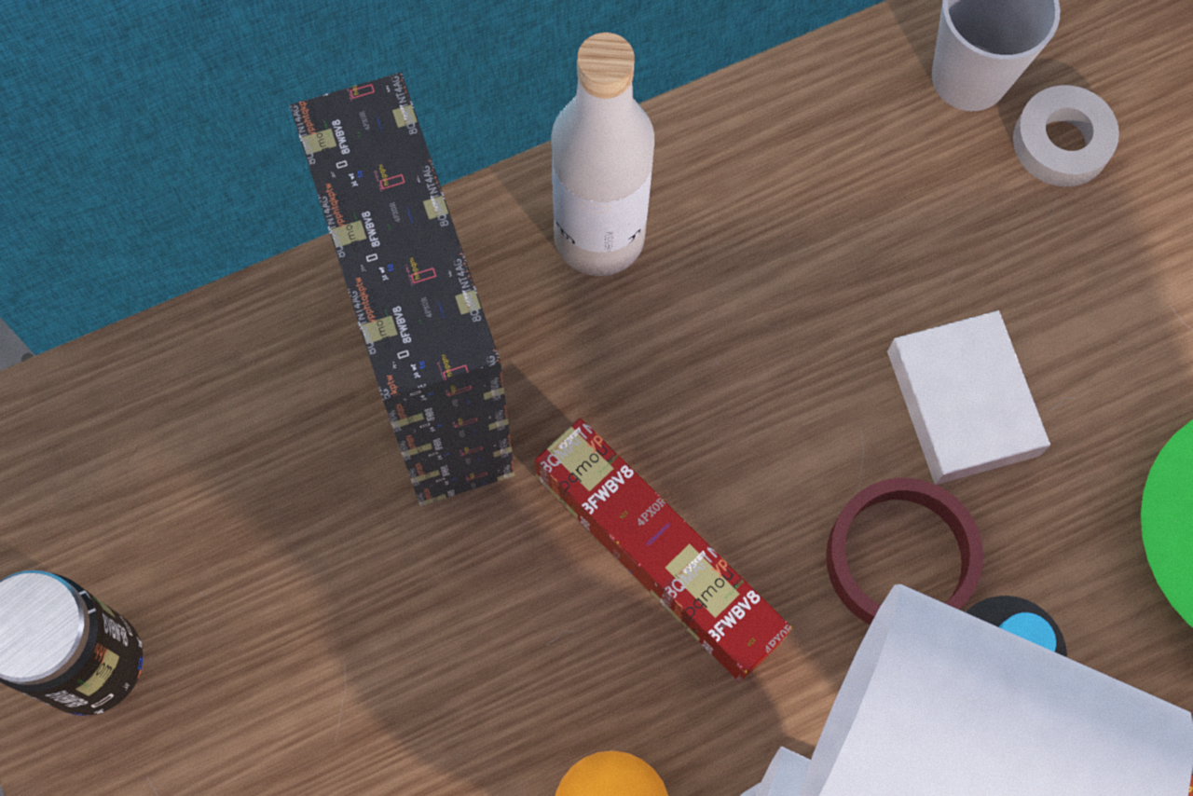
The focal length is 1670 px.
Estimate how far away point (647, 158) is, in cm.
96.5
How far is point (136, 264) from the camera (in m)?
1.778
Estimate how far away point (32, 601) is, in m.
0.895
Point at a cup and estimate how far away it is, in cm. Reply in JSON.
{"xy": [994, 33], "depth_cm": 112.8}
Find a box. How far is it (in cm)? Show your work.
Pixel: (409, 286)
Endpoints: (353, 305), (468, 269)
Size in the image = √((468 - 353)² + (305 - 269)²) = 121 px
Physical size ≈ 6.1 cm
Depth = focal length · physical size / size in the image = 1670 · 6.1 / 121 = 84.2 cm
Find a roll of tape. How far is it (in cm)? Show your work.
Pixel: (1075, 113)
Endpoints: (1043, 181), (1088, 90)
Size in the image = √((1088 - 1043)² + (181 - 90)²) = 102 px
Physical size ≈ 7.0 cm
Depth = focal length · physical size / size in the image = 1670 · 7.0 / 102 = 114.6 cm
